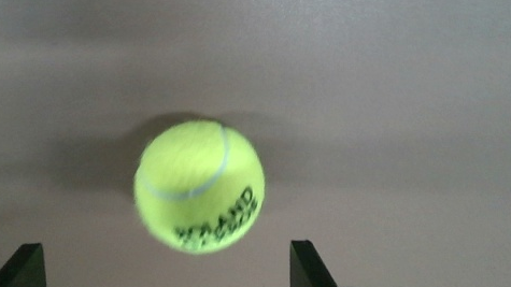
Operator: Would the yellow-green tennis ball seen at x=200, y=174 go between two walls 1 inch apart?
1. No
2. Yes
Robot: 1
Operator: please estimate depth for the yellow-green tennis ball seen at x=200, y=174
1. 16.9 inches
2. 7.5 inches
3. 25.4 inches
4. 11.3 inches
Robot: 2
